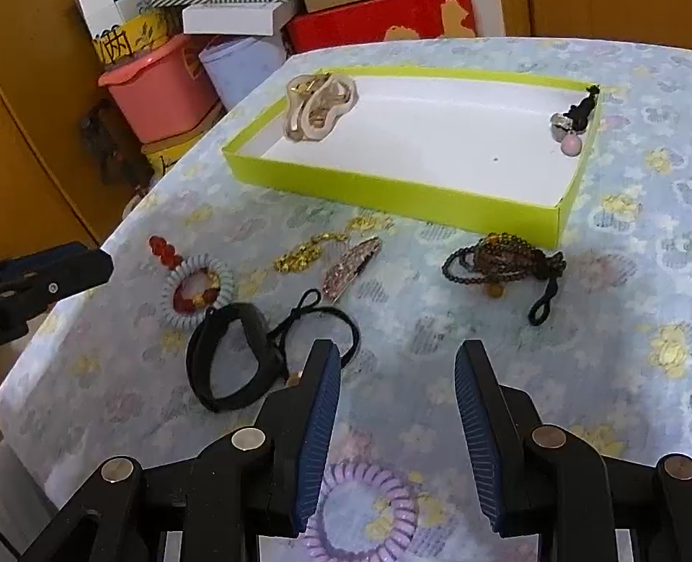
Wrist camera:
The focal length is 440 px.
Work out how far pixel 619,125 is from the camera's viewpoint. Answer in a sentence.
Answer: The depth is 0.280 meters.
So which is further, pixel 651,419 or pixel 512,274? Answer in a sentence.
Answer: My answer is pixel 512,274.
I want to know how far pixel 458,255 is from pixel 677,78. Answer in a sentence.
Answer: It's about 0.306 meters.
